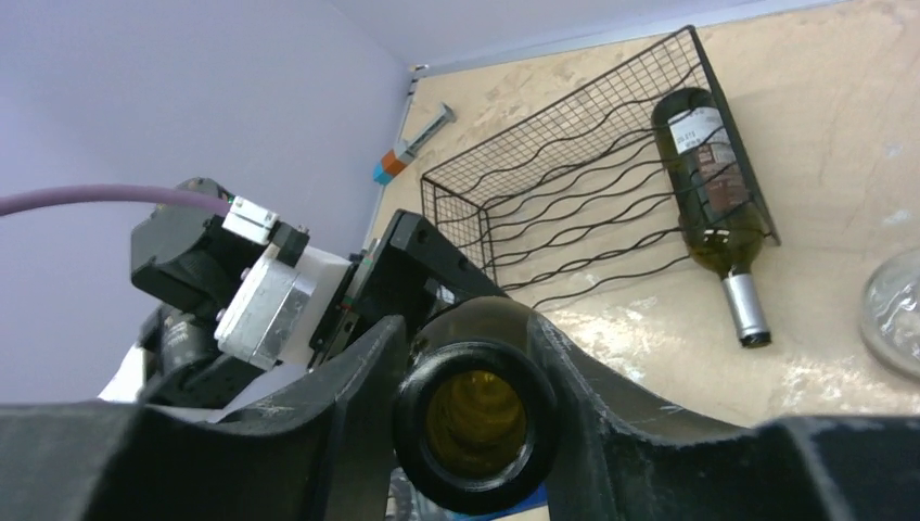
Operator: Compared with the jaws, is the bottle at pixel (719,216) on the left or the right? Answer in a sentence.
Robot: In this image, the bottle at pixel (719,216) sits on the gripper's right.
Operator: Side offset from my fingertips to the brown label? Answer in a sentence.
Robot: The lateral offset of the brown label from the gripper fingertips is 259 mm to the right.
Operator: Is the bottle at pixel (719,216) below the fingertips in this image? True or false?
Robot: False.
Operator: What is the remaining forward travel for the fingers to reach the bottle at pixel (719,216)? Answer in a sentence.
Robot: The gripper's remaining advance to be level with the bottle at pixel (719,216) is 273 mm.
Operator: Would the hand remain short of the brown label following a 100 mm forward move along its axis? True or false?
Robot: True.
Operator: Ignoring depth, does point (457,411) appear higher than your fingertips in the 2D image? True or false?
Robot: False.
